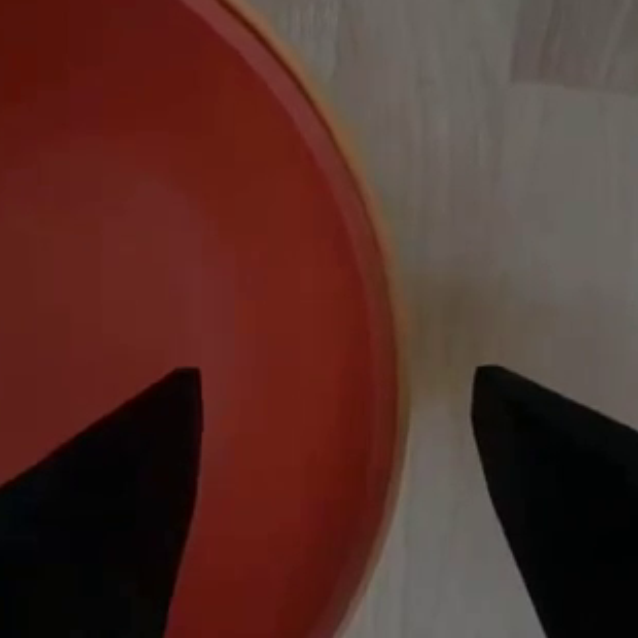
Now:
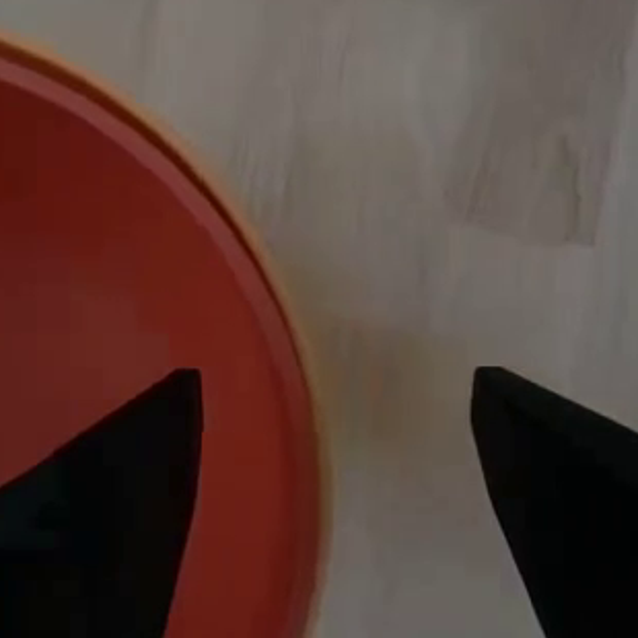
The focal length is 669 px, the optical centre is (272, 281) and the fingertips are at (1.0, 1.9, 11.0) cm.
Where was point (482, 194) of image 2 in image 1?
[554, 44]
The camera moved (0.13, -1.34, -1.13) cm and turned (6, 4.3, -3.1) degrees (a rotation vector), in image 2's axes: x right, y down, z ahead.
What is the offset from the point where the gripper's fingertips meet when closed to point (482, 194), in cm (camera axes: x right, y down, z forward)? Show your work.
In image 1: (554, 44)
Lens distortion: small
Without the rotation = (554, 44) rotated by (-6, -4.3, 3.1) degrees = (499, 139)
Disparity in y = 139 - 194 = -55 px
Pixels from centre = 139 - 281 = -142 px
Depth = (focal length * move down - pixels from centre * move ahead) / disparity = (669 * (-1.34) - (-142) * (-1.13)) / (-55) = (-896.46 - 160.46) / (-55) = -1056.92 / (-55) = 19.2 cm
Right of the camera = (x - centre x) * depth / focal length = (482 - 272) * 19.2 / 669 = 6.0 cm
Down from the camera = (y - centre y) * depth / focal length = (194 - 281) * 19.2 / 669 = -2.5 cm
Offset = (right, down, depth) - fingertips = (6.0, -2.5, 19.2) - (1.0, 1.9, 11.0) = (5.0, -4.4, 8.2) cm
If I closed now, would that point be between the fingertips? no
